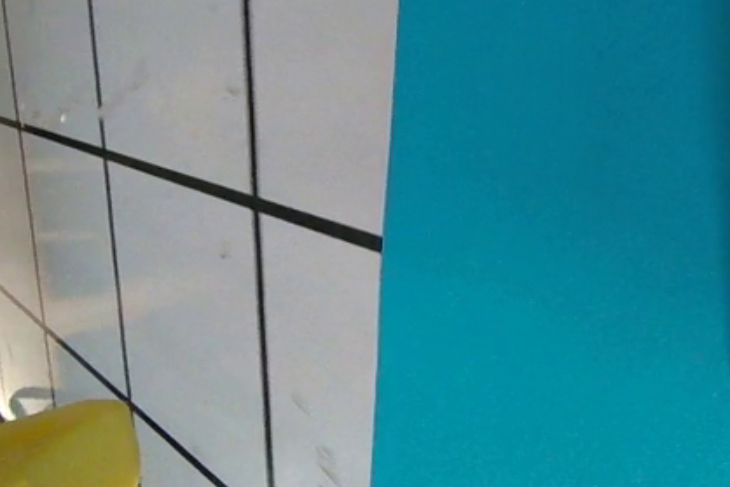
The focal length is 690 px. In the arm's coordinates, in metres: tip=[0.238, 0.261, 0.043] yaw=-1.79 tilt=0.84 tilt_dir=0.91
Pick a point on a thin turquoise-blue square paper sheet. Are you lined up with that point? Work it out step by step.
Thin turquoise-blue square paper sheet: pixel (619, 100)
Spot straight below the gripper: (574, 360)
Offset right in the picture ≈ 0.008 m
Offset up in the picture ≈ 0.044 m
Picture right, in the arm's axes = (cos(yaw), sin(yaw)) = (cos(-1.79), sin(-1.79)) = (-0.217, -0.976)
Picture up, in the arm's axes = (-sin(yaw), cos(yaw)) = (0.976, -0.217)
Move = offset right · picture right + offset up · picture up = 0.008 · (-0.217, -0.976) + 0.044 · (0.976, -0.217) = (0.041, -0.017) m
Goal = tip + move = (0.238, 0.261) + (0.041, -0.017) = (0.279, 0.244) m
Distance to move = √(0.041² + (-0.017)²) = 0.044 m
Lined up (within 0.02 m)? 0.044 ≥ 0.02, so no
